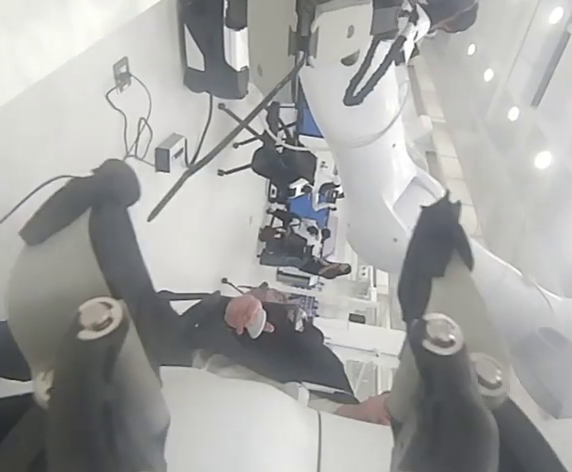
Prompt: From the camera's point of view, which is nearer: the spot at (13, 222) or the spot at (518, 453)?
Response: spot at (518, 453)

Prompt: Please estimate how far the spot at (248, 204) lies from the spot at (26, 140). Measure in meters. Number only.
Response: 3.08

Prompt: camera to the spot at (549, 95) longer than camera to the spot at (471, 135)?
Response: nope

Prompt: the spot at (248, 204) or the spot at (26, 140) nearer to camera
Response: spot at (26, 140)

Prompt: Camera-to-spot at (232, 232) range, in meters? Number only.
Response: 4.01

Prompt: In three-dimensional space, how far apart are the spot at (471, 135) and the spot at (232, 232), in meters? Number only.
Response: 4.35

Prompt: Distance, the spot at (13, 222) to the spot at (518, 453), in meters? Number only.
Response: 1.48

